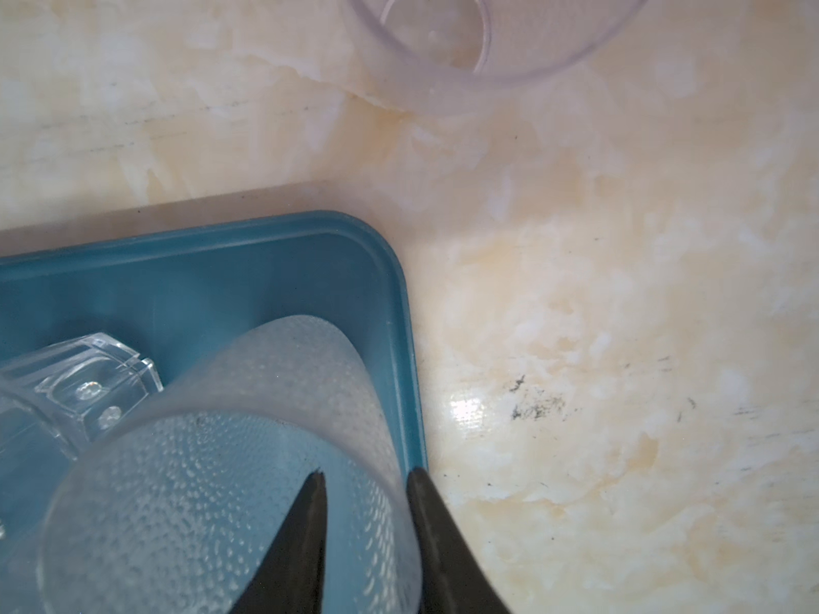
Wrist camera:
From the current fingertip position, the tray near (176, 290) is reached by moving 8.9 cm to the left, 1.9 cm up and 8.0 cm forward.
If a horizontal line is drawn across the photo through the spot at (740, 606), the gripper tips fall above it.
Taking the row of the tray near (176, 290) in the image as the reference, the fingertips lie below it.
